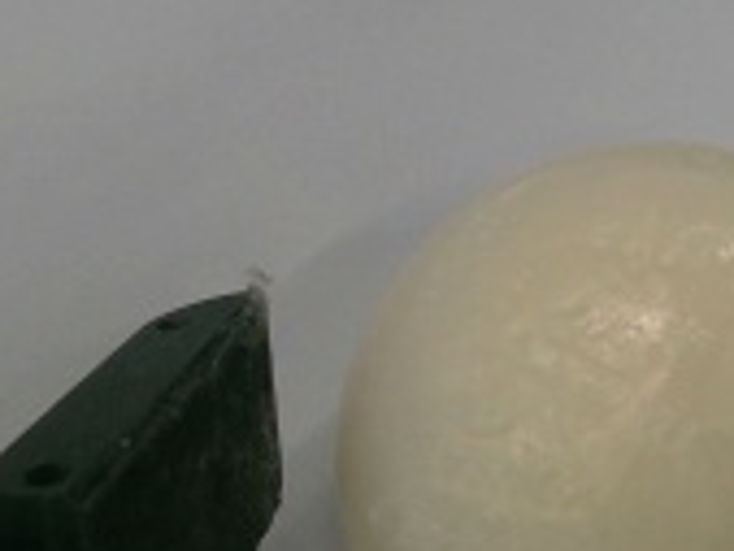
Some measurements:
The photo places the cream ball at (675, 475) at a depth of 7.7cm.
The difference in camera distance, the point at (62, 80) minus the point at (288, 305), is 2.0cm.
The Euclidean distance from the point at (288, 305) to the cream ball at (675, 475) measures 6.6cm.
